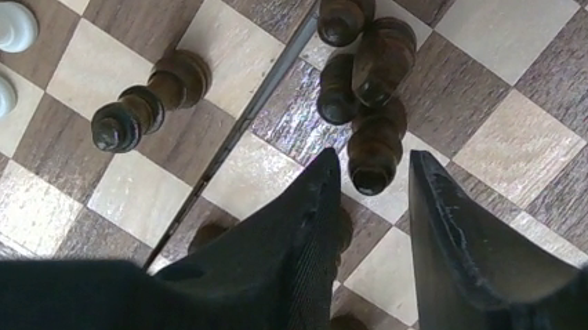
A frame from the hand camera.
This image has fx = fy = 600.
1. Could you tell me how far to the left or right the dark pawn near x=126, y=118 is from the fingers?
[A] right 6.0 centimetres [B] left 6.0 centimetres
[B]
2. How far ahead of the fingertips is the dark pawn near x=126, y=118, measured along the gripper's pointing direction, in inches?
0.2 inches
